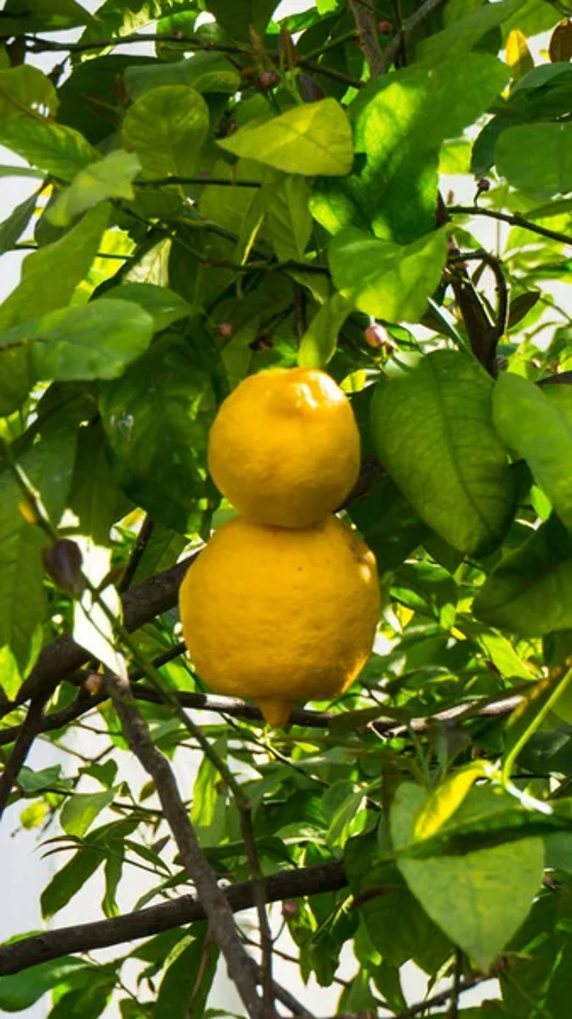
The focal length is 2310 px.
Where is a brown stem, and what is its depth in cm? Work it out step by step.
Pixel: (503, 308)
Opposite edges: (481, 248), (494, 374)
Span in the image = sqrt((494 - 481)^2 + (374 - 248)^2) = 127 px
Actual span: about 6.1 cm
Distance = focal length * actual span / span in the image = 2310 * 6.1 / 127 = 111.0 cm
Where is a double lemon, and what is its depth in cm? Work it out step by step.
Pixel: (282, 549)
Opposite edges: (275, 722), (289, 369)
Span in the image = sqrt((289 - 275)^2 + (722 - 369)^2) = 353 px
Actual span: about 14.2 cm
Distance = focal length * actual span / span in the image = 2310 * 14.2 / 353 = 92.9 cm
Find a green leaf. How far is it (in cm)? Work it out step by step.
Pixel: (447, 449)
Opposite edges: (416, 365), (484, 551)
Span in the image = sqrt((484 - 416)^2 + (551 - 365)^2) = 198 px
Actual span: about 7.8 cm
Distance = focal length * actual span / span in the image = 2310 * 7.8 / 198 = 91.0 cm
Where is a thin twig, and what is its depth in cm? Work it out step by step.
Pixel: (252, 858)
Opposite edges: (187, 715), (272, 1014)
Span in the image = sqrt((272 - 187)^2 + (1014 - 715)^2) = 311 px
Actual span: about 11.8 cm
Distance = focal length * actual span / span in the image = 2310 * 11.8 / 311 = 87.6 cm
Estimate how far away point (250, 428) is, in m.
0.900
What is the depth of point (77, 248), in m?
0.929
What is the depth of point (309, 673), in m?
0.932
